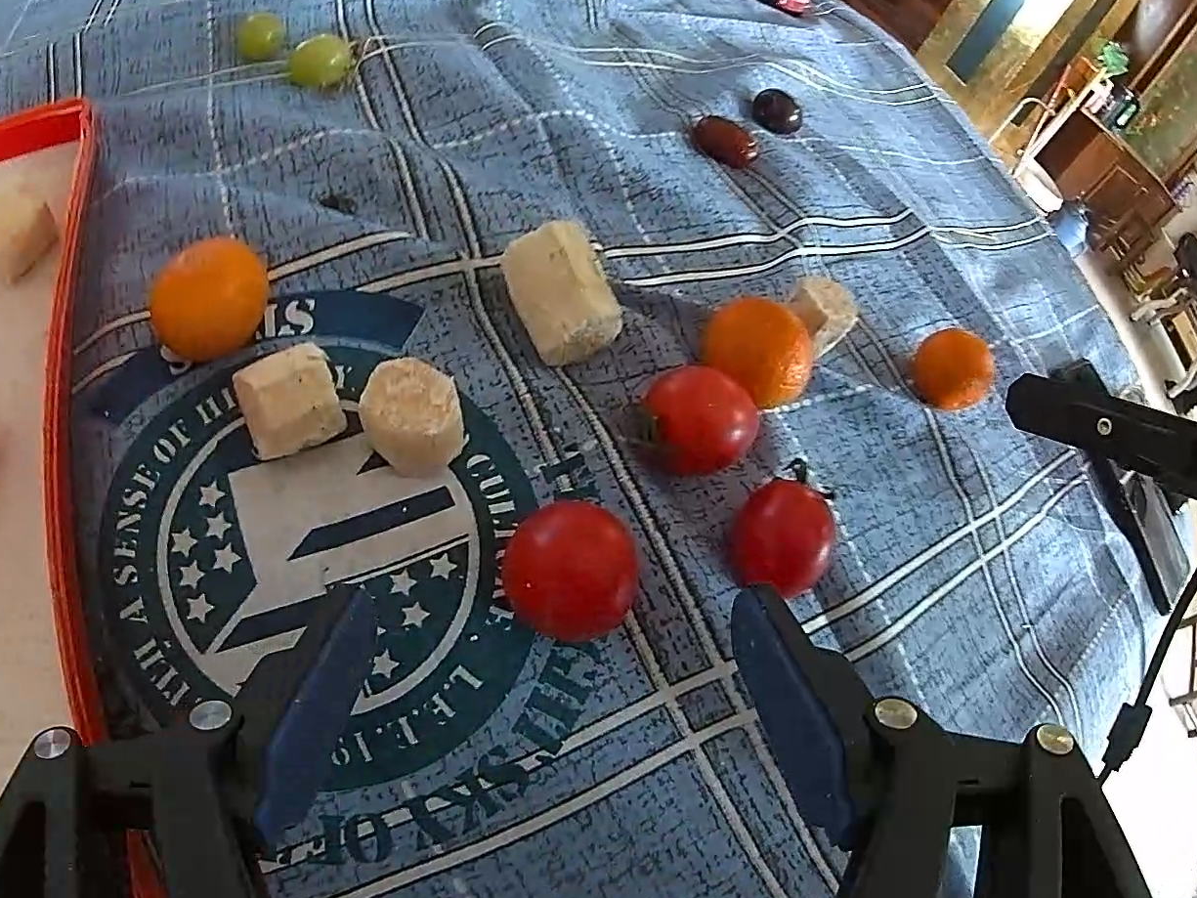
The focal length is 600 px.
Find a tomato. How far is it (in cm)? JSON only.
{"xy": [571, 571], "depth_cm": 13.1}
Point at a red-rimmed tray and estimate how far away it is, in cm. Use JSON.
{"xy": [64, 339], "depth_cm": 12.0}
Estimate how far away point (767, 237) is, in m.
0.242
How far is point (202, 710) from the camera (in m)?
0.069
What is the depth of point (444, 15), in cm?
26.2
